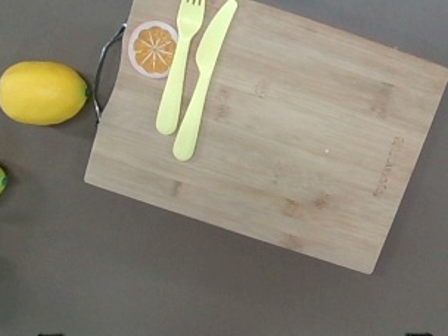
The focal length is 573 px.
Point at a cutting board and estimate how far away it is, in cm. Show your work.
Pixel: (298, 139)
Opposite edges: (220, 227), (292, 14)
Apparent size = √((292 − 220)² + (227 − 14)²) = 225 px
Real size ≈ 23.9 cm
Distance = focal length × real size ÷ apparent size = 573 × 23.9 ÷ 225 = 60.9 cm
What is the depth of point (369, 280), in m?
0.637
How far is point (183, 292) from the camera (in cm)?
64.3
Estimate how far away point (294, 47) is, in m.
0.582
